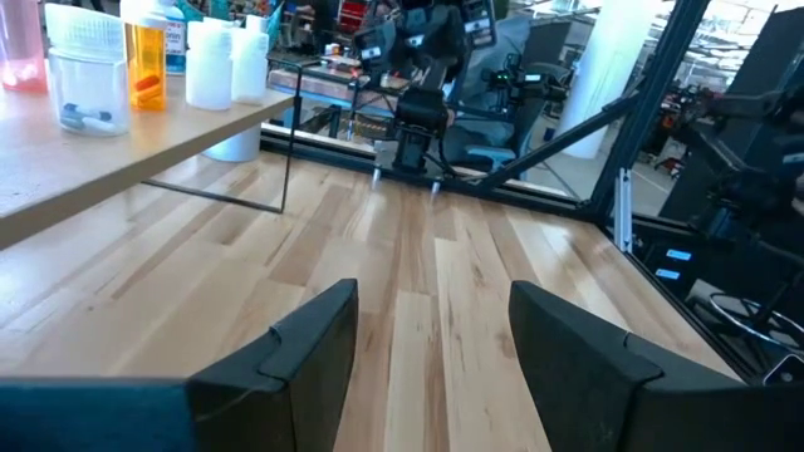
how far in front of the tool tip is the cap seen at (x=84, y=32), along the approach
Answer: 13.0 centimeters.
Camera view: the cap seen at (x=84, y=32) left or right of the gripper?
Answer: Left.
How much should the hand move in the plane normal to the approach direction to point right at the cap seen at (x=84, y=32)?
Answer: 17.4 centimeters to the left; 8.0 centimeters up.
